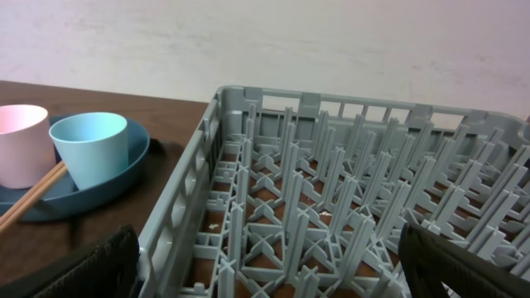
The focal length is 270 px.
**Would the gripper have to move left to line up with the pink cup located at (26, 144)?**
yep

**To get the blue plate located at (65, 202) to the blue cup located at (100, 140), which way does it have to go in the frame: down or up?**
up

**Which way in the image, up or down, should the robot move the blue plate located at (65, 202) to put it at the pink cup located at (26, 144)?**
up

**Hey, can you tell whether the gripper is left or right of the blue cup located at (100, 140) in this picture?**
right

**Hey, can you tell me whether the blue plate located at (65, 202) is to the left of the gripper?**
yep

**If the gripper travels 9 cm the way it's pointing, do its fingertips pass the point level with the pink cup located at (26, 144)?**
nope

